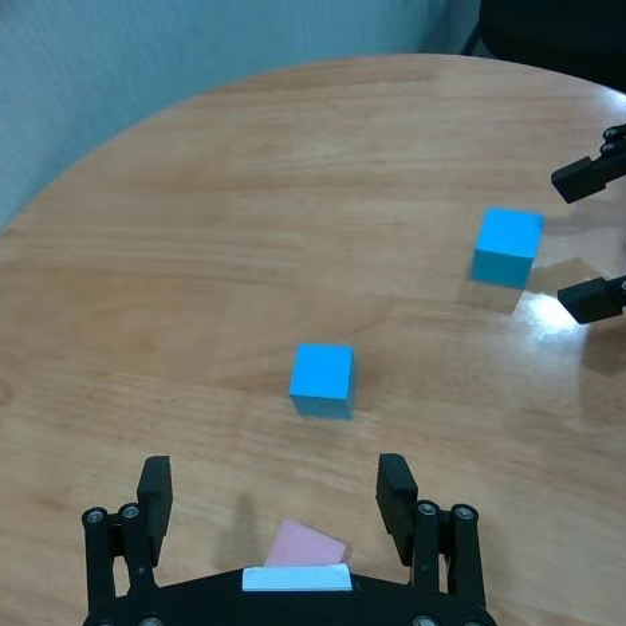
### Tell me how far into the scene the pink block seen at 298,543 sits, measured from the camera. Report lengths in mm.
It's about 237 mm away.

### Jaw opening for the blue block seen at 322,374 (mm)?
About 33 mm, judging by the image.

